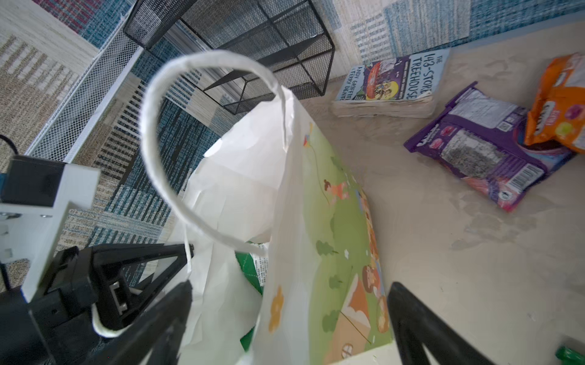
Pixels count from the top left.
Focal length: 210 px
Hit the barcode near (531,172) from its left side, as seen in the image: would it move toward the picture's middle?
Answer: no
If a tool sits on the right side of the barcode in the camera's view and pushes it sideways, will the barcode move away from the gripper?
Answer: no
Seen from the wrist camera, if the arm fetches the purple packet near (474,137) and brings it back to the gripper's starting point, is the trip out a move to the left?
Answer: no
